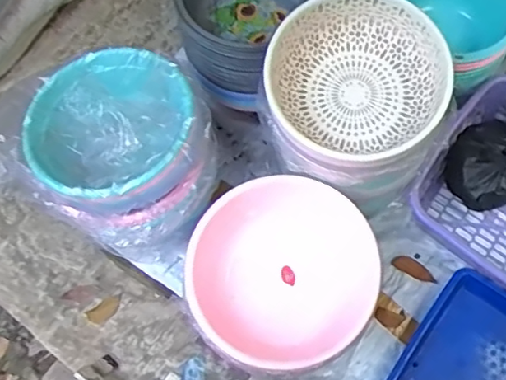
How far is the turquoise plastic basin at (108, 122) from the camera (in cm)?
82.7
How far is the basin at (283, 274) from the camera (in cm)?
84.3
